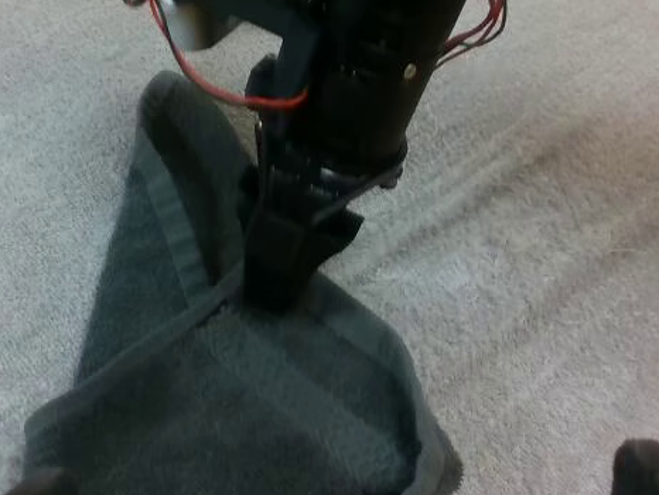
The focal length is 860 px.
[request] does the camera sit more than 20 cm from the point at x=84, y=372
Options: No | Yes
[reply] Yes
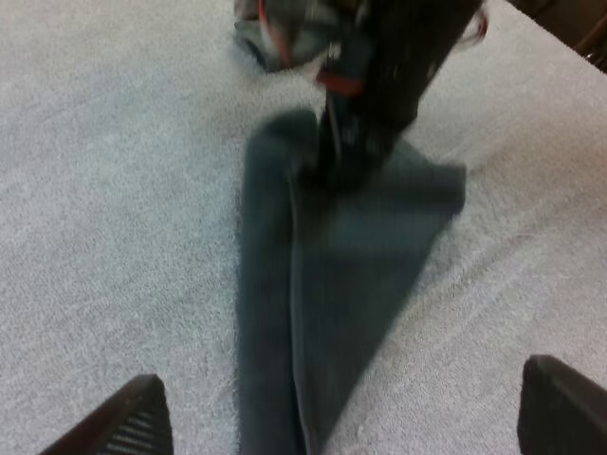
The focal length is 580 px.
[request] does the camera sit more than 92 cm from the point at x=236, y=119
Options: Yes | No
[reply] No
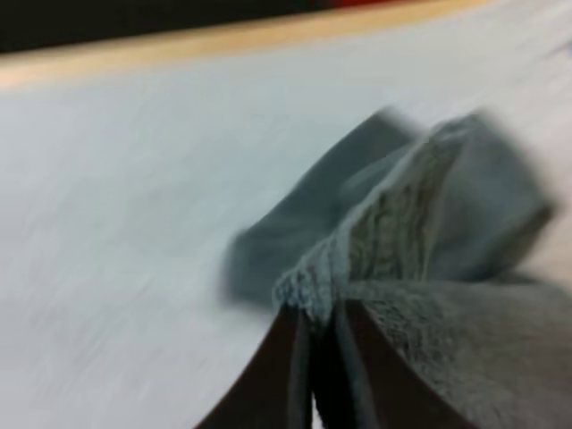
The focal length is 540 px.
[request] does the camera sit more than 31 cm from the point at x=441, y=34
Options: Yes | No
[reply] Yes
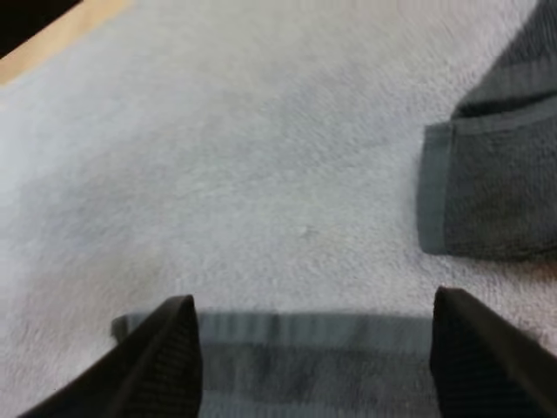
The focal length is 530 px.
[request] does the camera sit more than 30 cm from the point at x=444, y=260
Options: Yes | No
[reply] No
